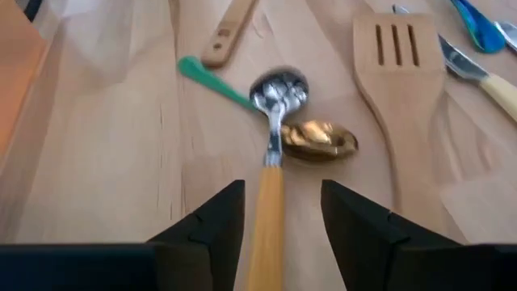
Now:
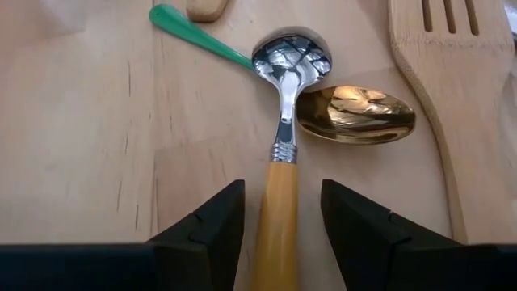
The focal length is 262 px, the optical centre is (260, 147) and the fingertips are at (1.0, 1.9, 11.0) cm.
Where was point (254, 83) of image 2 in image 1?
[252, 113]
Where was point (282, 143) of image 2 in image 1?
[272, 152]
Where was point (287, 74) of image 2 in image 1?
[276, 104]
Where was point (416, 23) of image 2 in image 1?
[373, 59]
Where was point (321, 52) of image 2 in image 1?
[303, 84]
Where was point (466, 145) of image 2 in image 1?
[407, 149]
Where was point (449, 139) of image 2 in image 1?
[395, 146]
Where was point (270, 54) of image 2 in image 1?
[265, 88]
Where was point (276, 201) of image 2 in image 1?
[267, 202]
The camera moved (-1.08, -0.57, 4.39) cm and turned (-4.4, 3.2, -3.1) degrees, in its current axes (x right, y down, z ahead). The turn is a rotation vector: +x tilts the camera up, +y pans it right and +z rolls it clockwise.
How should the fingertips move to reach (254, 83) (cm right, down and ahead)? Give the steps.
Same point in image 1: (252, 113)
Lens distortion: small, but the parallax is too slight for a reliable depth
Estimated depth ≈ 13.6 cm
Right of the camera = (x - centre x) × depth / focal length = (254 - 260) × 13.6 / 262 = -0.3 cm
Down from the camera = (y - centre y) × depth / focal length = (83 - 147) × 13.6 / 262 = -3.3 cm
Offset = (right, down, depth) - fingertips = (-0.3, -3.3, 13.6) - (1.0, 1.9, 11.0) = (-1.3, -5.2, 2.6) cm
Would closing now pinch that exact spot? no
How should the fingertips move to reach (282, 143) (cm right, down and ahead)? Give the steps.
Same point in image 1: (272, 152)
Lens distortion: small
Corrected for the turn = (272, 152) rotated by (4.4, -3.2, 3.1) degrees = (258, 132)
Disparity in x = 258 - 282 = -24 px
Pixels from centre = 258 - 260 = -2 px
Depth = (focal length × move right - pixels from centre × move ahead) / disparity = (262 × (-1.08) - (-2) × 4.39) / (-24) = (-282.96 - (-8.78)) / (-24) = -274.18 / (-24) = 11.4 cm
Right of the camera = (x - centre x) × depth / focal length = (282 - 260) × 11.4 / 262 = 1.0 cm
Down from the camera = (y - centre y) × depth / focal length = (143 - 147) × 11.4 / 262 = -0.2 cm
Offset = (right, down, depth) - fingertips = (1.0, -0.2, 11.4) - (1.0, 1.9, 11.0) = (0.0, -2.1, 0.4) cm
Would closing now pinch that exact spot? no
